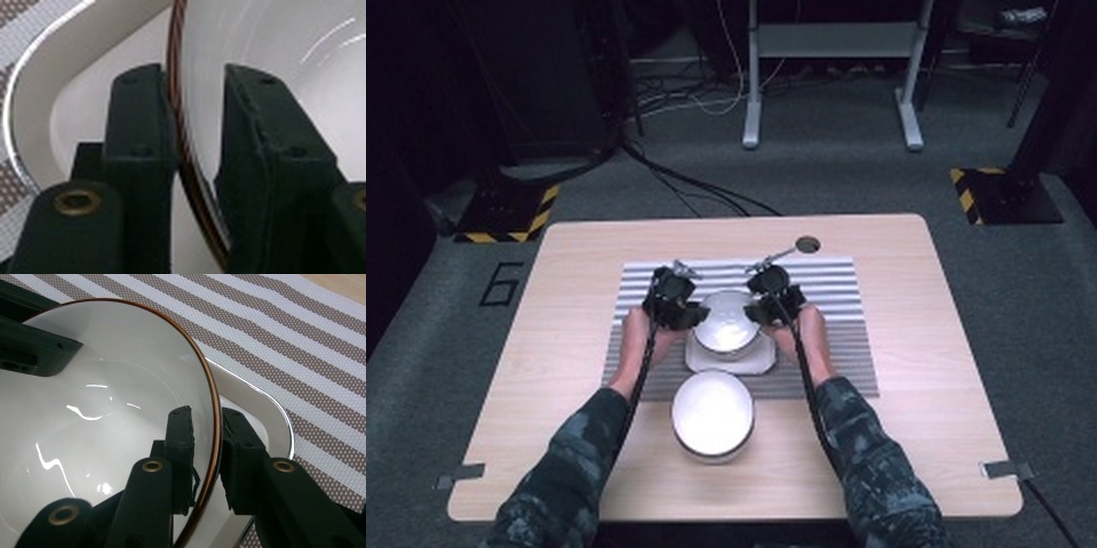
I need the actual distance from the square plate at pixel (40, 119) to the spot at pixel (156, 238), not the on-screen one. Just about 8.4 cm.
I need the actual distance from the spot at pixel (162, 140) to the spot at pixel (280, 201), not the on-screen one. Just about 1.9 cm.
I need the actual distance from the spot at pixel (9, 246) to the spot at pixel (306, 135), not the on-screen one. Just about 9.7 cm.
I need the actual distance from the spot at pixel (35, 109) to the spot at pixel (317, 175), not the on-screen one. Just about 9.5 cm.
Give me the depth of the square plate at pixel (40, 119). It's 15.2 cm away.
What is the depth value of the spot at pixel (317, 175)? Roughly 7.4 cm.
